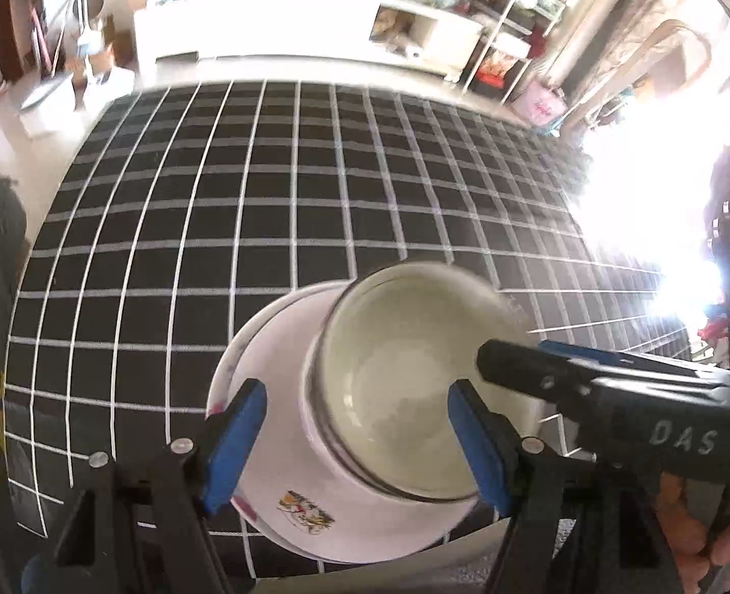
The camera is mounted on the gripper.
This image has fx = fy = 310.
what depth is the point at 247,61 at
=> I'd estimate 106.9 centimetres.
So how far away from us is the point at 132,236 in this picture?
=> I'd estimate 20.7 centimetres.
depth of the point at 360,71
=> Estimated at 121.2 centimetres.
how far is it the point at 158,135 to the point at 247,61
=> roughly 125.8 centimetres
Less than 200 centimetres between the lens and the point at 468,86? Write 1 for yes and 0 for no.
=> 1
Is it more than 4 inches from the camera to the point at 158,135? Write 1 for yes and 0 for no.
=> 1
